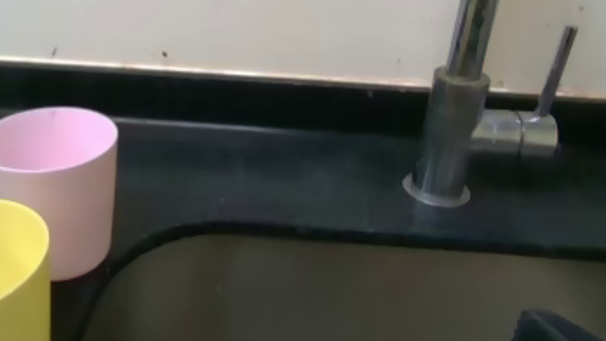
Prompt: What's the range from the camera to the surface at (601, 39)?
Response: 20.1 inches

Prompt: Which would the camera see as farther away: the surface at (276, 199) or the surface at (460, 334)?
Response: the surface at (276, 199)

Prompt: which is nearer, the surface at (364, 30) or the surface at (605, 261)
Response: the surface at (605, 261)

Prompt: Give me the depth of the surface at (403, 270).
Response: 15.2 inches

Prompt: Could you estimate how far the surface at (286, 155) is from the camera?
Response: 18.6 inches

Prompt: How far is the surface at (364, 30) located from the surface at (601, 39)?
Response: 8.0 inches

